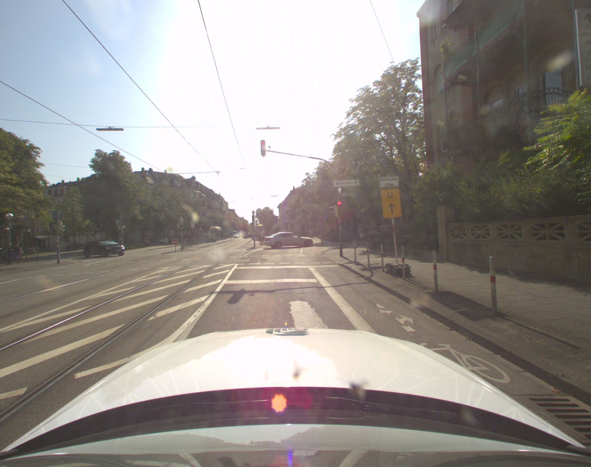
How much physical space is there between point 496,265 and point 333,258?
7.40 meters

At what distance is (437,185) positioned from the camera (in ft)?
32.9

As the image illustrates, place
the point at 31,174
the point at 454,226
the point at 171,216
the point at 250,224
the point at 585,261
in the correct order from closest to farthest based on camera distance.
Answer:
the point at 585,261 → the point at 454,226 → the point at 250,224 → the point at 31,174 → the point at 171,216

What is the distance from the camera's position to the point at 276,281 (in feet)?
26.2

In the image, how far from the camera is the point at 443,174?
9.60 meters

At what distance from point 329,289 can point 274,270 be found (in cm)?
387

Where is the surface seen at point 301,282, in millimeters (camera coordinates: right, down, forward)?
(147, 1441, 7725)

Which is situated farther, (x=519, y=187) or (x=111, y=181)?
(x=111, y=181)

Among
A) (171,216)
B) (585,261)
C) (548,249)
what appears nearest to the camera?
(585,261)

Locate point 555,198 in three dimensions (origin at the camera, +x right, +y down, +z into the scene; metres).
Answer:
(6.15, -0.84, 6.46)

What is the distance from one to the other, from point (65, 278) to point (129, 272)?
261 cm

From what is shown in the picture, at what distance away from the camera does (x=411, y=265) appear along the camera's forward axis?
9.33 metres

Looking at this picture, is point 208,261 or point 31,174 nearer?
point 208,261

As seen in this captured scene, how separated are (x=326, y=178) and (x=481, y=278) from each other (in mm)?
27230

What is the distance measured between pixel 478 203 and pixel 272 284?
7.44 meters

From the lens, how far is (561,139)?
247 inches

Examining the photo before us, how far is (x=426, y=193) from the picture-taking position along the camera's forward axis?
11.0 metres

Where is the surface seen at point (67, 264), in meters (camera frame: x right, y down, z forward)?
(-17.48, 2.29, 18.92)

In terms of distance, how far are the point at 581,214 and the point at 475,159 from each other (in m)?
7.68

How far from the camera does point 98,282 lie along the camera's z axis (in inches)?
354

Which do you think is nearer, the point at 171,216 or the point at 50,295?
the point at 50,295

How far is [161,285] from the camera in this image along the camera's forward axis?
25.7ft

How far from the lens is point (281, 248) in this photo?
940 inches
